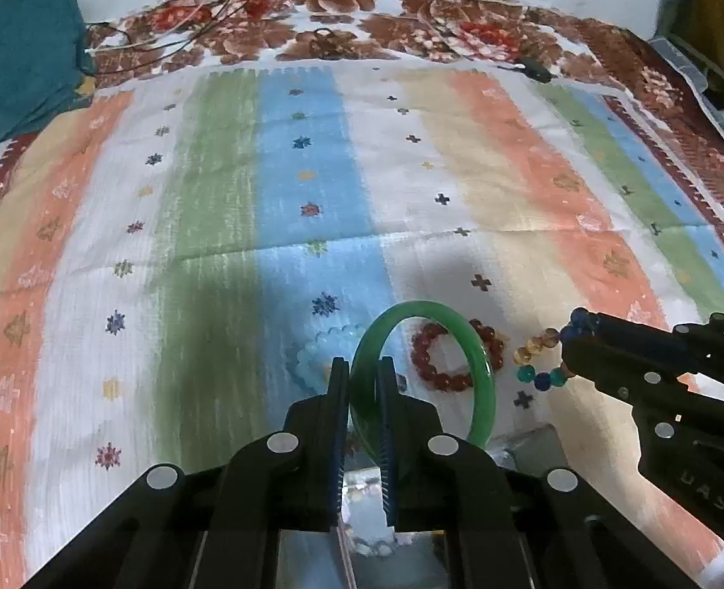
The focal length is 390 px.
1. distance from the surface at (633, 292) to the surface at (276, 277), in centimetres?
Just about 38.5 cm.
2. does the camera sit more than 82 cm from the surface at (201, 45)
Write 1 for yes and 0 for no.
0
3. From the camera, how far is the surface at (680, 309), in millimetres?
I'd say 355 mm.
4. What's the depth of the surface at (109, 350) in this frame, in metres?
About 0.275 m from the camera.
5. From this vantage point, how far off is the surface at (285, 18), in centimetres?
The depth is 65.1 cm.
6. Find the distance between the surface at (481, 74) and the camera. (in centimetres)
61.3 cm from the camera.
